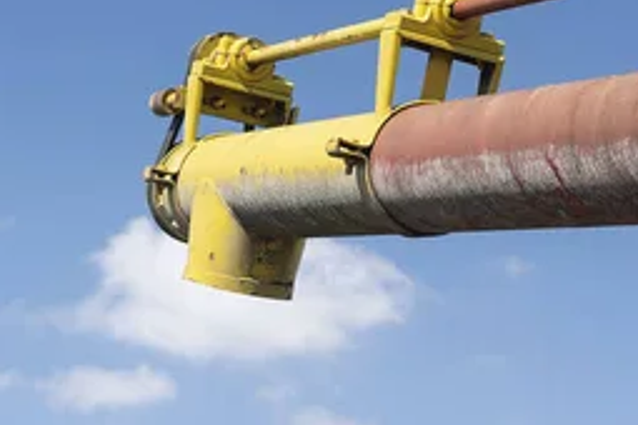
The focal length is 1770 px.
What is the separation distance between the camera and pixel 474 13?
26.7ft

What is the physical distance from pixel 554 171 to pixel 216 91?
3682 millimetres

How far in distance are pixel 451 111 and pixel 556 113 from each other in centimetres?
80

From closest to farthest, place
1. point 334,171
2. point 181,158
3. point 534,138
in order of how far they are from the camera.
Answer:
point 534,138
point 334,171
point 181,158

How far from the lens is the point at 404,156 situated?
297 inches

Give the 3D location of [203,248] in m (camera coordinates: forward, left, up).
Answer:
(9.19, 0.58, -0.18)

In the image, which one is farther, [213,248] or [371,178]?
[213,248]

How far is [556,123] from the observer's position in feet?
21.9

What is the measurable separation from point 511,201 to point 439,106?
713mm

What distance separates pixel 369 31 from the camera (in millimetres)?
8371

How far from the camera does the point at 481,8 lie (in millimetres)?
8045

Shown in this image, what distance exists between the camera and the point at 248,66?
10106 mm

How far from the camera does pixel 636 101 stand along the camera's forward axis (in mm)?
6296

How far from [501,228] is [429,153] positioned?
0.44 metres

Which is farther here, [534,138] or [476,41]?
[476,41]

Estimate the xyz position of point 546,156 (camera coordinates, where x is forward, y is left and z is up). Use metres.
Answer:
(6.74, -0.87, 0.21)

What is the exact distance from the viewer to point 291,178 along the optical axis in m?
8.40

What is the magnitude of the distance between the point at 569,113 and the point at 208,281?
306cm

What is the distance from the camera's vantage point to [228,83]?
1003cm

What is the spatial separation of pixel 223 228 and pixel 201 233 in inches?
6.0

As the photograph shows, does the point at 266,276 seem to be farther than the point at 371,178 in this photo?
Yes

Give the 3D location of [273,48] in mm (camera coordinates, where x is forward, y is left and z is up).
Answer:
(9750, 248, 897)

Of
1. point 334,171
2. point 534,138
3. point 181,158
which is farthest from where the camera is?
point 181,158
